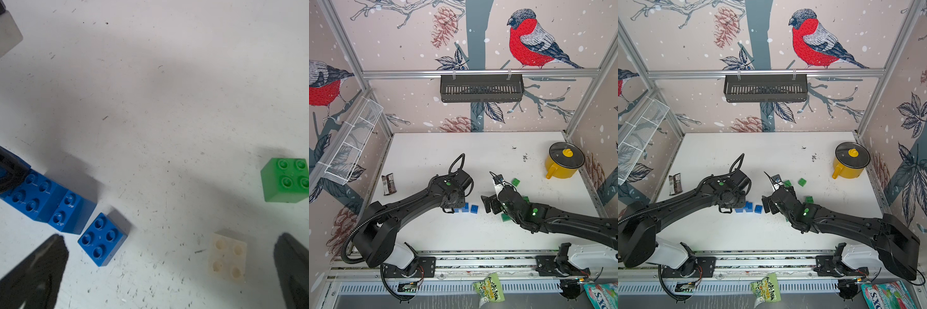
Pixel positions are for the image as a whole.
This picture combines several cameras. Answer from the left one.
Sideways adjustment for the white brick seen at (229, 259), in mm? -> Close to 50 mm to the right.
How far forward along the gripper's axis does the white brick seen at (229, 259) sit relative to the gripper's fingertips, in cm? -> Around 5.4 cm to go.
